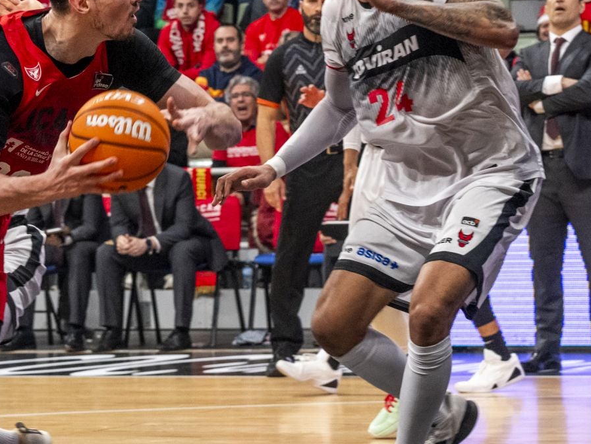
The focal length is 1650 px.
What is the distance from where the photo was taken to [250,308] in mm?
13632

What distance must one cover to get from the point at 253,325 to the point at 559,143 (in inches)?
151

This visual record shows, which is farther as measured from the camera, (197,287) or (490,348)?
(197,287)

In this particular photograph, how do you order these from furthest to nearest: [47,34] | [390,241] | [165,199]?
[165,199], [390,241], [47,34]

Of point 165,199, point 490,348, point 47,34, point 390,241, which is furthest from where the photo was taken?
point 165,199

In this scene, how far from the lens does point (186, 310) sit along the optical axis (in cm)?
1308

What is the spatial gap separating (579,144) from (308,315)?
3187 mm

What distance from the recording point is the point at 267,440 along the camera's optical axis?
786 centimetres

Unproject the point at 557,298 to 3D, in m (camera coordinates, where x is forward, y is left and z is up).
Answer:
(11.09, -1.77, -0.51)

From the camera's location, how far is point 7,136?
4768 mm

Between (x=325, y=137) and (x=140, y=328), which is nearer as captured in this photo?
(x=325, y=137)

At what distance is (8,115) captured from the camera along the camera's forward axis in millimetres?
4703

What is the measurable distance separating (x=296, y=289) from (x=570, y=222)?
6.80 feet

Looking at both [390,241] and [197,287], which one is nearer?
[390,241]

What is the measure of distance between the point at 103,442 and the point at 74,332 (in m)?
5.36

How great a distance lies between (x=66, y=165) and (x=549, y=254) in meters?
7.32

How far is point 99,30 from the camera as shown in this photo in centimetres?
477

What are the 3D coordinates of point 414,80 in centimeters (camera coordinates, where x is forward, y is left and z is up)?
(580, -42, 49)

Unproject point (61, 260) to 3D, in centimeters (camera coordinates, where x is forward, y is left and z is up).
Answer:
(1358, 193, -32)

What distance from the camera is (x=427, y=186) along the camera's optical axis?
19.4 feet

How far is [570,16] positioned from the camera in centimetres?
1082

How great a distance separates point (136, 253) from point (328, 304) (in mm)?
7316

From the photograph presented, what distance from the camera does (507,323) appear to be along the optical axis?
12.2 meters
